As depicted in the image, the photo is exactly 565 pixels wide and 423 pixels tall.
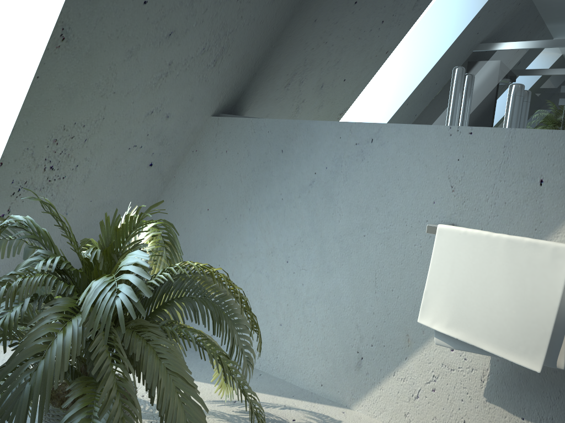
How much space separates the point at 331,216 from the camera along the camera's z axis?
7.04 feet

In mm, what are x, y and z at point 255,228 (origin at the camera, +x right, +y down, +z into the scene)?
(-134, 85, 2405)

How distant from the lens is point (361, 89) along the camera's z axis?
218cm

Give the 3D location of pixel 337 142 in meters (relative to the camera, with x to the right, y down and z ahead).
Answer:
(0.24, -0.30, 2.12)

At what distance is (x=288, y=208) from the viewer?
2.28 m

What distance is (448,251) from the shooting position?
1645 millimetres

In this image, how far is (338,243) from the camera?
2129 mm

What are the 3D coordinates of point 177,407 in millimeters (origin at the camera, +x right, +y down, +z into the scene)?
(-261, 486, 1213)

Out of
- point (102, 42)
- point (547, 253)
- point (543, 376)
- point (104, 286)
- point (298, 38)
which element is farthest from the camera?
point (298, 38)

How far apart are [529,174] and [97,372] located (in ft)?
4.91

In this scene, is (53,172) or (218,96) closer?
(53,172)

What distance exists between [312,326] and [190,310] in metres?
0.86

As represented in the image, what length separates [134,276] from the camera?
44.0 inches

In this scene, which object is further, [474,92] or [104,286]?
[474,92]

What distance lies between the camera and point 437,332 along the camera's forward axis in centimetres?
171

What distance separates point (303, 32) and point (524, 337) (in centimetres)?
164

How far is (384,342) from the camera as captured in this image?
2014 mm

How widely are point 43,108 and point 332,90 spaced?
123 centimetres

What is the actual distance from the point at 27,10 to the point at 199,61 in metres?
0.71

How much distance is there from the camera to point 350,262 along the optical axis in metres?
2.10

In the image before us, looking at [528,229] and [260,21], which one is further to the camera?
[260,21]

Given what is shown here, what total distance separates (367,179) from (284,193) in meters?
0.43

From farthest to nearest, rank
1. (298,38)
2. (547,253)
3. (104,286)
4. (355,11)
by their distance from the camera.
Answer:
(298,38), (355,11), (547,253), (104,286)
